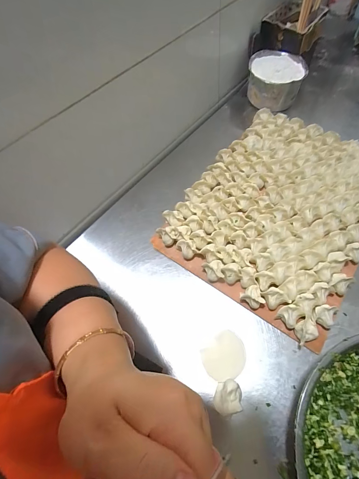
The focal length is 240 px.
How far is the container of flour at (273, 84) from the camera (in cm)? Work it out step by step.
Opposite edges: (277, 51), (277, 112)
Real size ≈ 16.6 cm
Apparent size = 112 - 51 = 61 px
Distance = focal length · real size / apparent size = 240 · 16.6 / 61 = 65.3 cm
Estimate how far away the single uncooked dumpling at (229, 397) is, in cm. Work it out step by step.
Opposite edges: (228, 379), (228, 416)
Real size ≈ 5.3 cm
Apparent size = 416 - 379 = 37 px
Distance = focal length · real size / apparent size = 240 · 5.3 / 37 = 34.4 cm
